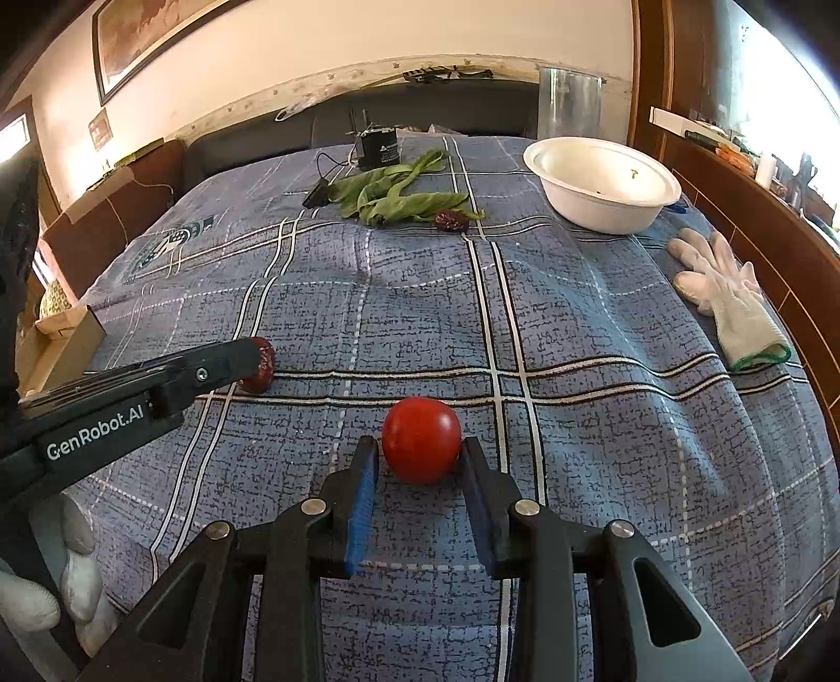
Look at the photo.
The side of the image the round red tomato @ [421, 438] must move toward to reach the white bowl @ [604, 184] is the right.
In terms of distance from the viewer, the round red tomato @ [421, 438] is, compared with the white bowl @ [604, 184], closer.
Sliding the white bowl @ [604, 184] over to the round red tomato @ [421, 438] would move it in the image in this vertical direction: down.
